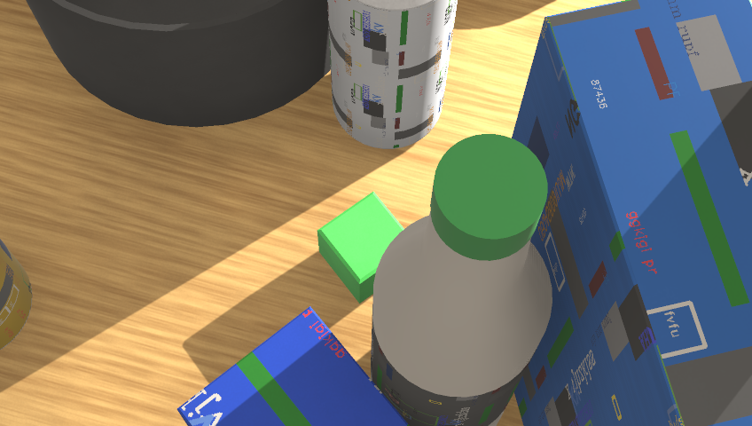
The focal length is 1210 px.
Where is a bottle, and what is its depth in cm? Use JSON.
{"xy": [464, 289], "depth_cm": 35.2}
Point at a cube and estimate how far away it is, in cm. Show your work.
Location: (358, 243)
Endpoints: (334, 270), (397, 221)
Size in pixels = sqrt((397 - 334)^2 + (270 - 221)^2) = 80 px
True size ≈ 3.7 cm
Distance = focal length * true size / size in pixels = 1210 * 3.7 / 80 = 56.0 cm
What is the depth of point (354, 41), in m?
0.485
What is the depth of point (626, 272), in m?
0.325
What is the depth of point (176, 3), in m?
0.598
